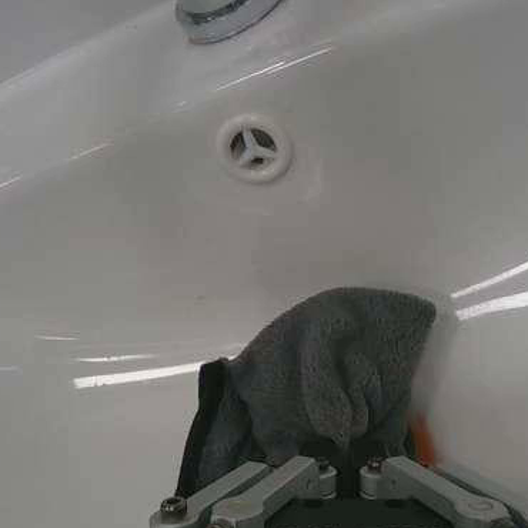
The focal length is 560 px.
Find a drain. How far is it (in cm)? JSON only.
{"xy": [254, 147], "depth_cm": 20.4}
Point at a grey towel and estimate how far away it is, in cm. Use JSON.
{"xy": [327, 371], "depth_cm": 18.5}
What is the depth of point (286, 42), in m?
0.195
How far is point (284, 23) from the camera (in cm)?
19.9
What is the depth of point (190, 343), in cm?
27.1
